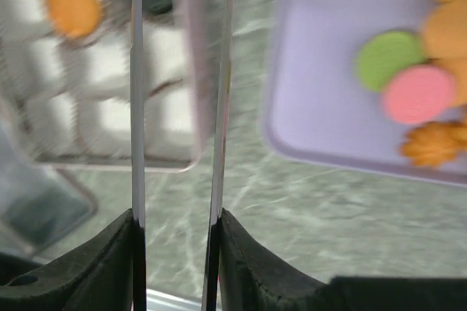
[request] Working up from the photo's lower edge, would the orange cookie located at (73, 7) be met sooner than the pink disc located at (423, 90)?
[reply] No.
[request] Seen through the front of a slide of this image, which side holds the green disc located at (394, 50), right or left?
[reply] Right.
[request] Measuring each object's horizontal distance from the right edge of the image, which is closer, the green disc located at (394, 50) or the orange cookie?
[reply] The green disc.
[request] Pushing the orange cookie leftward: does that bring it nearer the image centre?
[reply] No.
